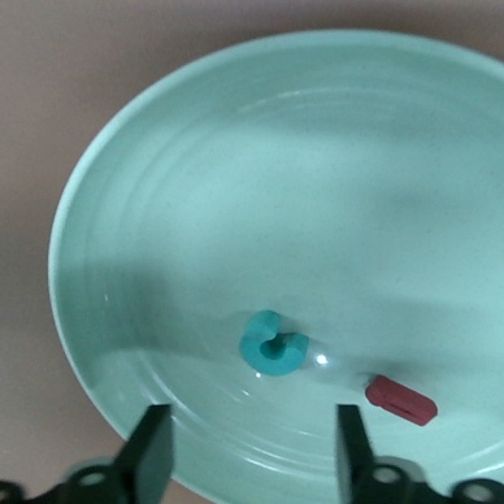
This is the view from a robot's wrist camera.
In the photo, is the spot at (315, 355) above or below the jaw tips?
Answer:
above
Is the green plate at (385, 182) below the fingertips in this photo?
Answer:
no
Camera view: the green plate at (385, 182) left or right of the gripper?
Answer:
right
